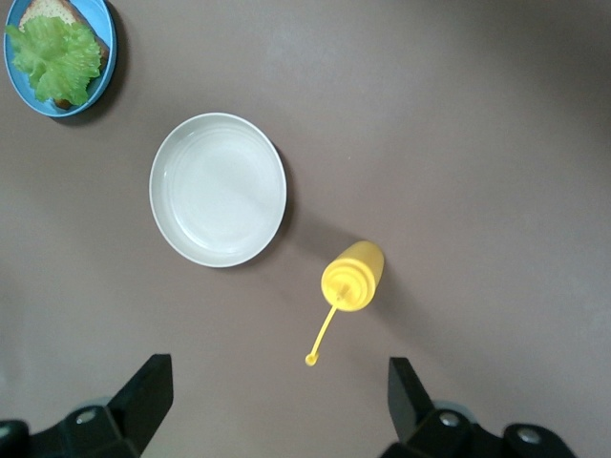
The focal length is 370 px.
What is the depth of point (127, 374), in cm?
57.3
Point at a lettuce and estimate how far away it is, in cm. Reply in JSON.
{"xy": [58, 52], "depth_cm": 51.6}
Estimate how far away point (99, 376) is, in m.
0.589
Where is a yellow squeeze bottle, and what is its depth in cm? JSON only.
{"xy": [350, 279], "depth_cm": 31.0}
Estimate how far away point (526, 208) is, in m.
0.400
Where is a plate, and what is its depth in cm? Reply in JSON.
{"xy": [217, 186], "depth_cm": 49.6}
